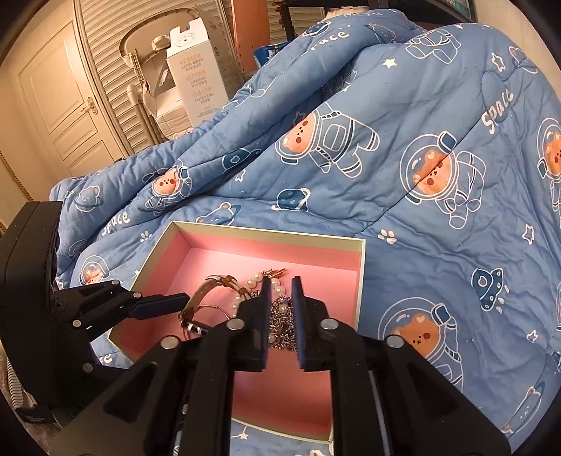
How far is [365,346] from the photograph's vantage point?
0.210ft

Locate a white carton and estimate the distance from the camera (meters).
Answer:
(192, 77), 0.392 meters

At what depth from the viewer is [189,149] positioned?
27.0 cm

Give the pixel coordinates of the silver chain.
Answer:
[282, 322]

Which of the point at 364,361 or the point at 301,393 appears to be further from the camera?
the point at 301,393

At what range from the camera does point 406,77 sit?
0.449 ft

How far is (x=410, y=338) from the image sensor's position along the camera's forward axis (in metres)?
0.138

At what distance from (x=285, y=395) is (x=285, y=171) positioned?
0.228 metres

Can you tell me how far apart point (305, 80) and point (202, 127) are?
7.10 inches

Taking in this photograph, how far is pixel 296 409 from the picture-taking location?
0.399 ft

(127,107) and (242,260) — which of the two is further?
(127,107)

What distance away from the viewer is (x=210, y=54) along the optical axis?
0.356 metres

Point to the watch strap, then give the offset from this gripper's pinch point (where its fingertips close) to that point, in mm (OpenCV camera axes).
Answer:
(210, 283), offset (-66, 17, 60)

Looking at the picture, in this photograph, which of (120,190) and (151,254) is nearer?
(151,254)

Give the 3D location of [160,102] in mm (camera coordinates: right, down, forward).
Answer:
(-661, -684, 909)

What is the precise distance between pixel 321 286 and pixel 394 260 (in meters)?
0.077

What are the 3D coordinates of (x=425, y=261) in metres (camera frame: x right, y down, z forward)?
(0.146, 0.036, 0.179)

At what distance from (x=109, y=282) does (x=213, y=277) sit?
100mm

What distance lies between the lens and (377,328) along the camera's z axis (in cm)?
15.2

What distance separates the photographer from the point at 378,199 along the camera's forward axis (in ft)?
0.690
